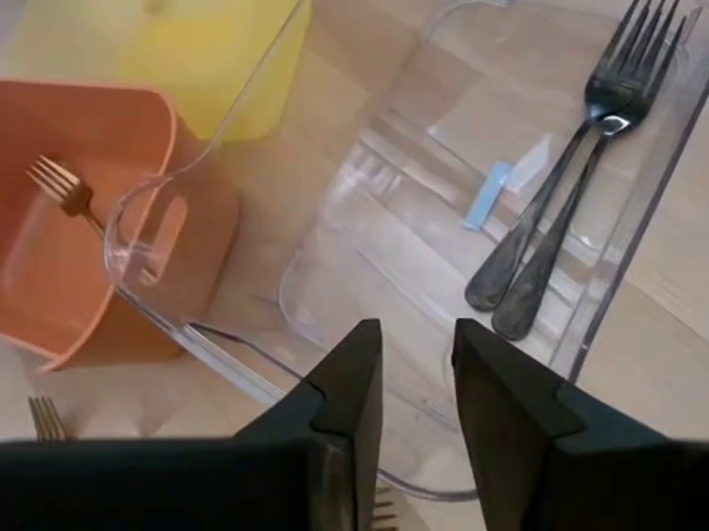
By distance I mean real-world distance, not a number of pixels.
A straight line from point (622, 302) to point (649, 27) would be 146 millimeters long.
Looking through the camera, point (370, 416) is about 75 millimeters away.
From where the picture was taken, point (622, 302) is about 210 millimeters away.
